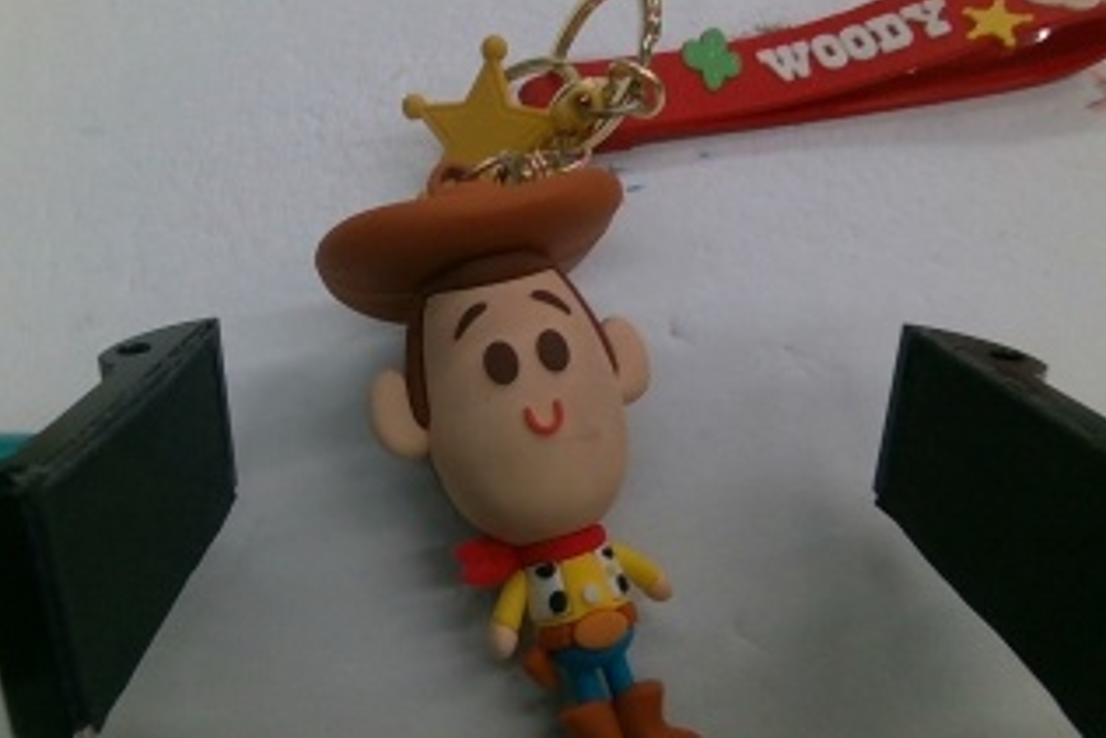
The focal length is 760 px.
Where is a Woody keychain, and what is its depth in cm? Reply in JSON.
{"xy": [519, 379], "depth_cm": 8.6}
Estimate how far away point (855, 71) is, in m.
0.132
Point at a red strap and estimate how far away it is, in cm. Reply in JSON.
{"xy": [995, 29], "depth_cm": 12.8}
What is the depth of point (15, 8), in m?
0.161
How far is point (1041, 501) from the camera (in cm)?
6.8
